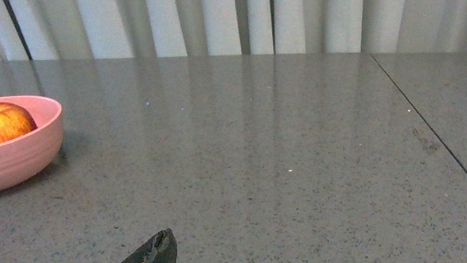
Determine if the end effector, advanced 13 in along its pointing direction, would still be short of the bowl at [20, 155]. (Y/N)
N

Should the end effector go left or right so it's aligned with the bowl at [20, 155]?
left

